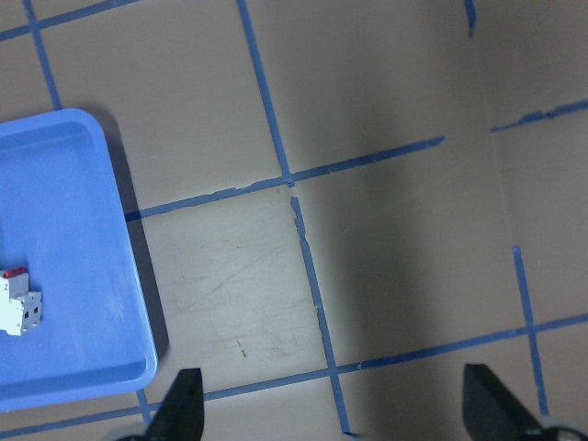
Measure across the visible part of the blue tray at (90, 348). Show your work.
Real span ≈ 33.4 cm
Edge pixels: (37, 116), (80, 399)
Span in the image = √((80 − 37)² + (399 − 116)²) = 286 px
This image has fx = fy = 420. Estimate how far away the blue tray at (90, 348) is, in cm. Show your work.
Depth = focal length × real span / span in the image = 420 × 33.4 / 286 = 49.0 cm
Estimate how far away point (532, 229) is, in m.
0.495
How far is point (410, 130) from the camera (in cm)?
48.9
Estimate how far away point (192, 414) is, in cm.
13.1
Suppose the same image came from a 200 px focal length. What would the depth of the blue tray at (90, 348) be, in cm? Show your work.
Depth = focal length × real span / span in the image = 200 × 33.4 / 286 = 23.4 cm
